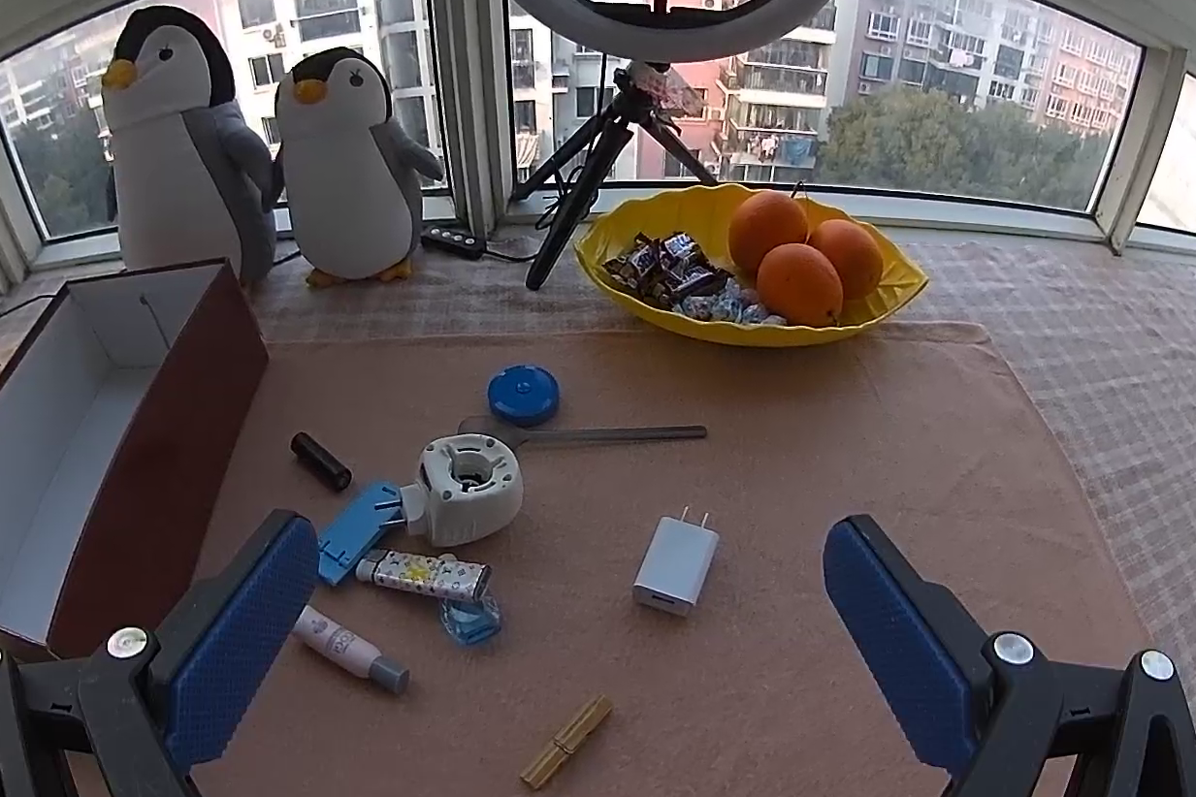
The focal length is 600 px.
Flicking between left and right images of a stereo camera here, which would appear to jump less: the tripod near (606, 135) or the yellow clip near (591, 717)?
the tripod
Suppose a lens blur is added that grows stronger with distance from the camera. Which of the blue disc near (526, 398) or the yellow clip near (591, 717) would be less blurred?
the yellow clip
